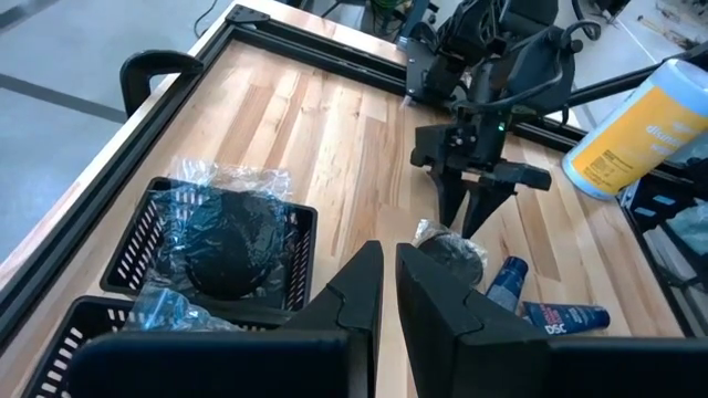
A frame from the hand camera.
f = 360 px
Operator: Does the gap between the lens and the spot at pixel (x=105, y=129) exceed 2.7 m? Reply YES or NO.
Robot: NO.
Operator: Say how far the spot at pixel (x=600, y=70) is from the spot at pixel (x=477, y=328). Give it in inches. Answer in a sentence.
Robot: As the crow flies, the spot at pixel (x=600, y=70) to the spot at pixel (x=477, y=328) is 168 in.
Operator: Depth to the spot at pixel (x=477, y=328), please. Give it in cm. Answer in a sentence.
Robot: From where the picture was taken, the spot at pixel (x=477, y=328) is about 6 cm away.
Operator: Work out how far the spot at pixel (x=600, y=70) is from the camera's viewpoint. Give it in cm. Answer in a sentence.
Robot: The camera is separated from the spot at pixel (x=600, y=70) by 340 cm.
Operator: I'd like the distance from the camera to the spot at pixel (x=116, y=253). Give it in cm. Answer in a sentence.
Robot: Seen from the camera, the spot at pixel (x=116, y=253) lies at a depth of 28 cm.
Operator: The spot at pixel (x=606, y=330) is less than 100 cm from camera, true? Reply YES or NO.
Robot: YES.
